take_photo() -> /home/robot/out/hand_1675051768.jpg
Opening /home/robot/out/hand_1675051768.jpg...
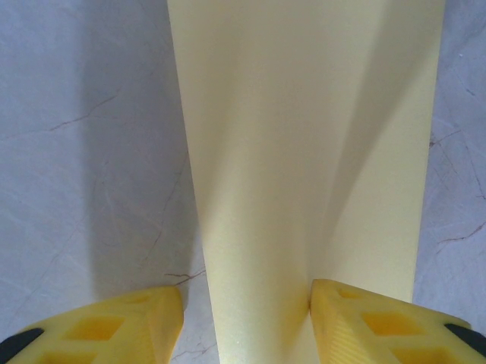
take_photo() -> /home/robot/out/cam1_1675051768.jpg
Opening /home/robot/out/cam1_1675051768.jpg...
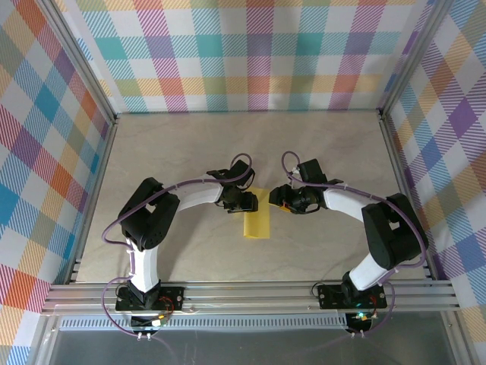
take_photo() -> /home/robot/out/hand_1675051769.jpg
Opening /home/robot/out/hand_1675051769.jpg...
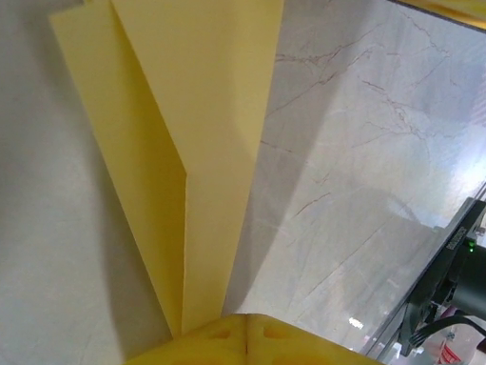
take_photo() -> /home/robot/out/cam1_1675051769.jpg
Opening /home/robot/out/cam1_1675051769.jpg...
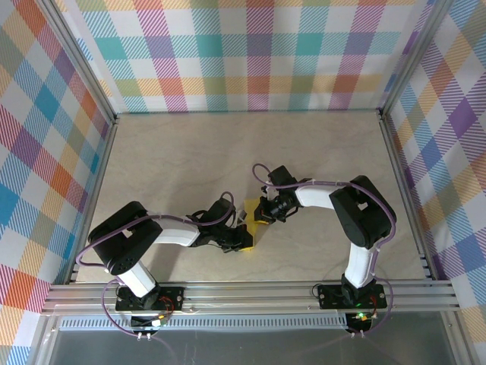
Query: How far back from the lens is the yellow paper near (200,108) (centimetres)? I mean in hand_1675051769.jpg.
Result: 6.1 centimetres.
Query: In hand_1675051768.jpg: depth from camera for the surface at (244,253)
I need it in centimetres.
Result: 9.3 centimetres.
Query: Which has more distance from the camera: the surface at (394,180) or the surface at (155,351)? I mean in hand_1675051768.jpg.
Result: The surface at (394,180).
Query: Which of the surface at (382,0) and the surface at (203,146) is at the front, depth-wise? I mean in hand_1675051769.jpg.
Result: The surface at (203,146).
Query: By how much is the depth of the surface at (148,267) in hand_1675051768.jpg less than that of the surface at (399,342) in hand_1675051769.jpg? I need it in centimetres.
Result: 21.2 centimetres.
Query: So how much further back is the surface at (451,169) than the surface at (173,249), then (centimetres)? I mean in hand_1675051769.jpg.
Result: 17.5 centimetres.
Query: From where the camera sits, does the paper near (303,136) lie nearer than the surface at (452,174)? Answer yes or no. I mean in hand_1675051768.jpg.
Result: Yes.
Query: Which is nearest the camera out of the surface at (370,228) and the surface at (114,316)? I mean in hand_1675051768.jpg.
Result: The surface at (114,316).
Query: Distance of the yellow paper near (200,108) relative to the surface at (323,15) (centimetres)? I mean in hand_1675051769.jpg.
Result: 4.2 centimetres.
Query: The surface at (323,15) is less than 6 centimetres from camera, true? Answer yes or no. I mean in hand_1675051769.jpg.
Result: No.
